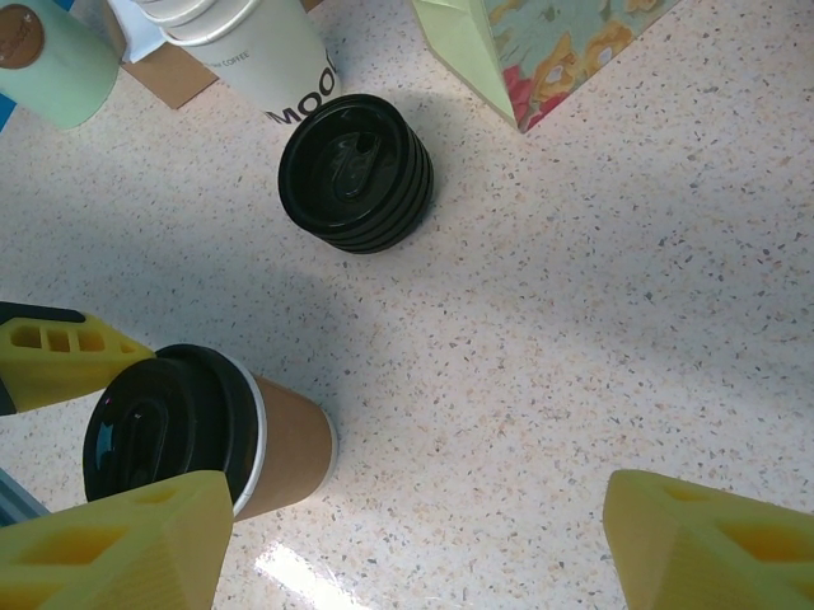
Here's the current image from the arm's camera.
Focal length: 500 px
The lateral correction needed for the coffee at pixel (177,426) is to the left.
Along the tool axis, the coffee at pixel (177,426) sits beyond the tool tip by 0.100 m.
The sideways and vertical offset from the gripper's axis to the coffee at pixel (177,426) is 0.101 m to the left and 0.066 m down.
